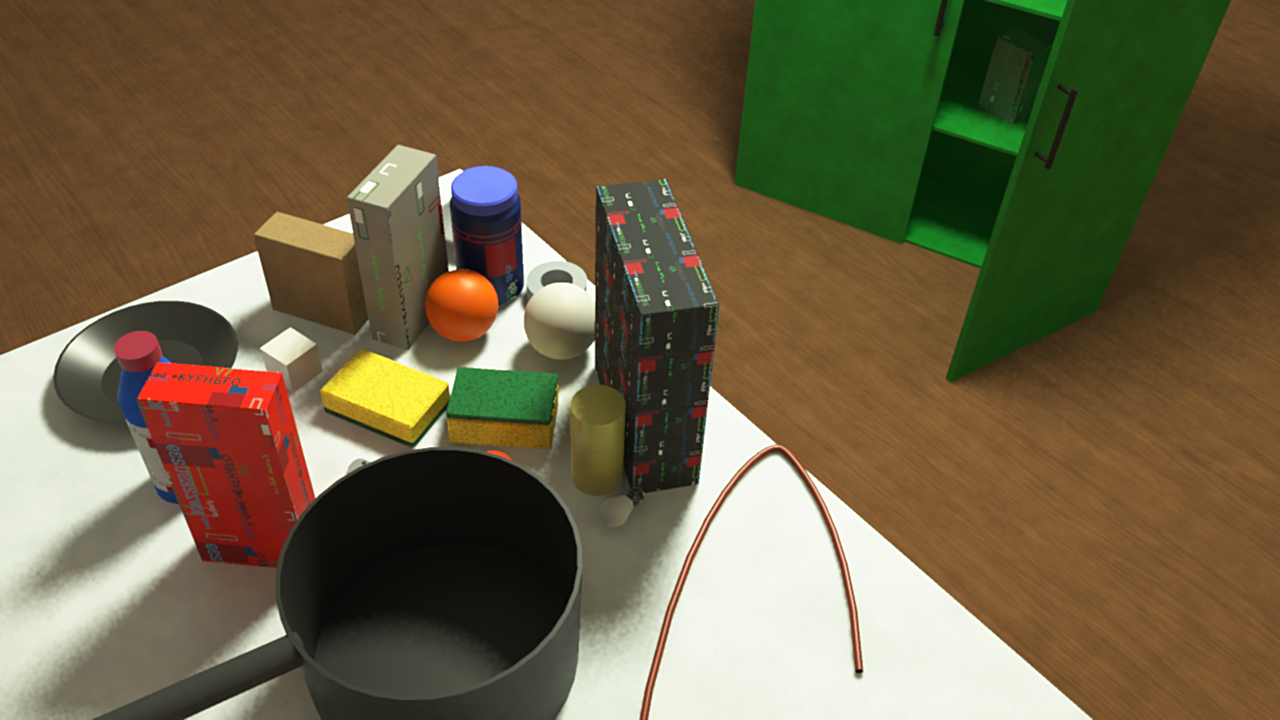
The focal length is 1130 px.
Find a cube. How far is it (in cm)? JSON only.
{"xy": [292, 358], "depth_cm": 98.8}
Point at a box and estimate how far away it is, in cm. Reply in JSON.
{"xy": [399, 242], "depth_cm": 97.1}
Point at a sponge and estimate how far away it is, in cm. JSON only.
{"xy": [503, 408], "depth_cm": 95.1}
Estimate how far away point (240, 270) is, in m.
1.121
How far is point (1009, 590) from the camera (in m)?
1.905
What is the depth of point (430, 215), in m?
1.012
